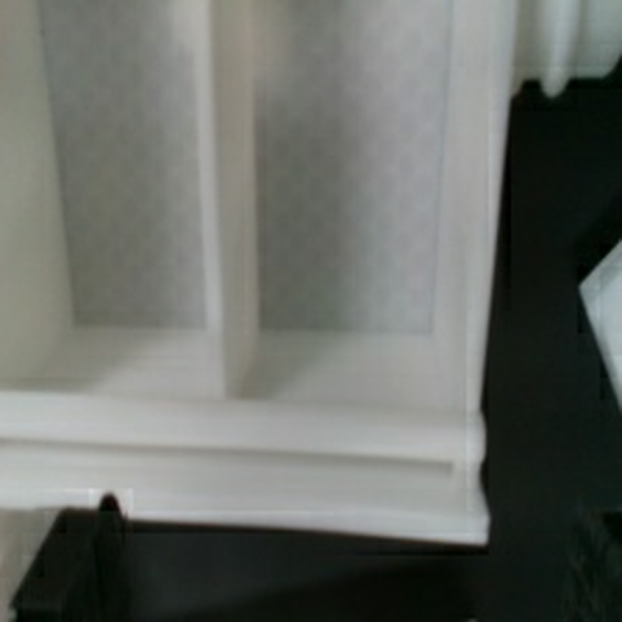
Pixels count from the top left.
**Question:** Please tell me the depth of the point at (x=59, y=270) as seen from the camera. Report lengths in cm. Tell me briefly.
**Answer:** It's 15.0 cm away.

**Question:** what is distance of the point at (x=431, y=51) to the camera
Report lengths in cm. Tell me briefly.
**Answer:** Estimated at 13.0 cm.

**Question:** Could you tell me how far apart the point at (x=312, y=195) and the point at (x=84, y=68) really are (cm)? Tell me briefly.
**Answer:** Close to 7.5 cm.

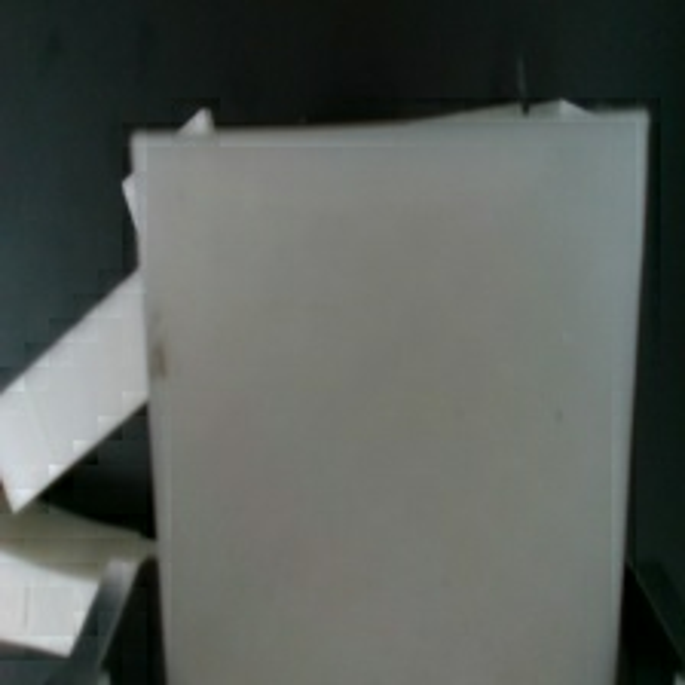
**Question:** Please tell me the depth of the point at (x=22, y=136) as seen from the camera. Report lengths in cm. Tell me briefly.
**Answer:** It's 20.6 cm away.

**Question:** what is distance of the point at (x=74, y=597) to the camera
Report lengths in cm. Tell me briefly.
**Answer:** Estimated at 20.3 cm.

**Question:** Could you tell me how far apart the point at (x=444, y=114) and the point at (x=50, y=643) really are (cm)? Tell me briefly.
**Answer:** Close to 21.3 cm.

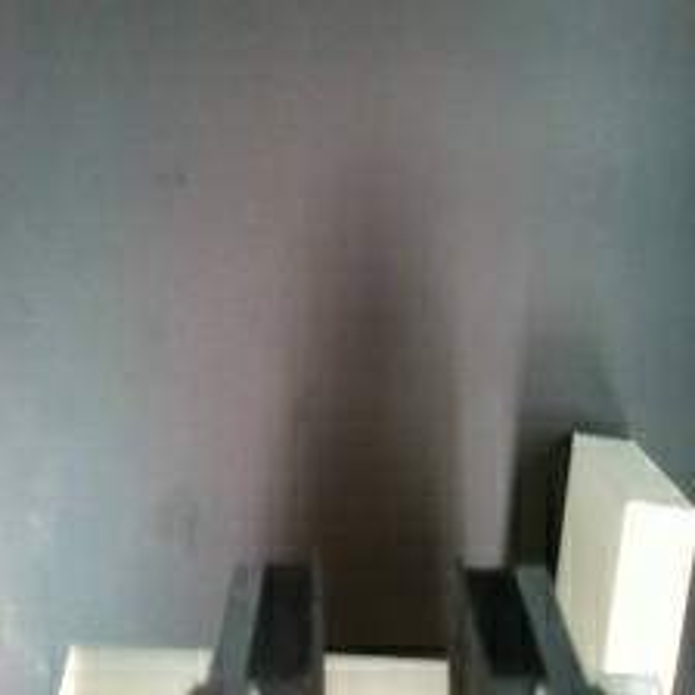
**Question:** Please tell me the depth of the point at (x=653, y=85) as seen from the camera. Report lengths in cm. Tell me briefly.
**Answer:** It's 14.4 cm away.

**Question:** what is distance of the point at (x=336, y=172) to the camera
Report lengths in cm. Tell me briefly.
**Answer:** Estimated at 14.3 cm.

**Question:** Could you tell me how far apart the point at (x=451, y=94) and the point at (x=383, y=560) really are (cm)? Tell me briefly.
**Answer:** Close to 8.5 cm.

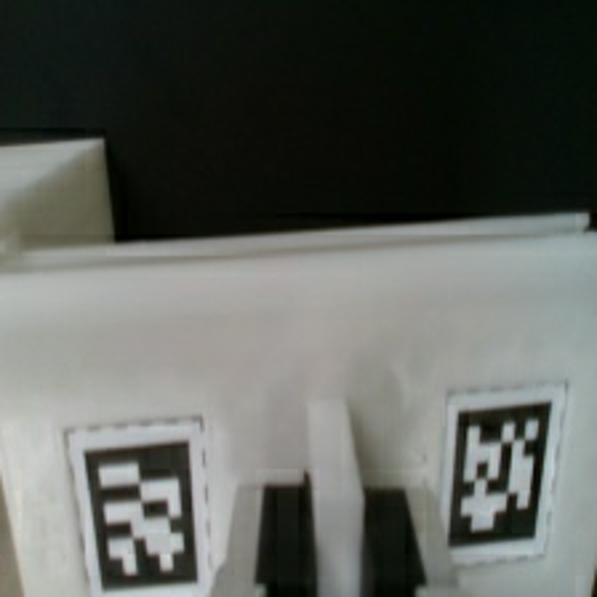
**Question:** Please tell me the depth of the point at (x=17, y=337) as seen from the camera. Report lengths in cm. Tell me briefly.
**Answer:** It's 6.6 cm away.

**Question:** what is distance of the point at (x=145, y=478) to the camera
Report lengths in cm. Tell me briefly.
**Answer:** Estimated at 7.4 cm.

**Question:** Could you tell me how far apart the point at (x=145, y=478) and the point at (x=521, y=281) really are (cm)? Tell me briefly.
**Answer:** Close to 6.6 cm.

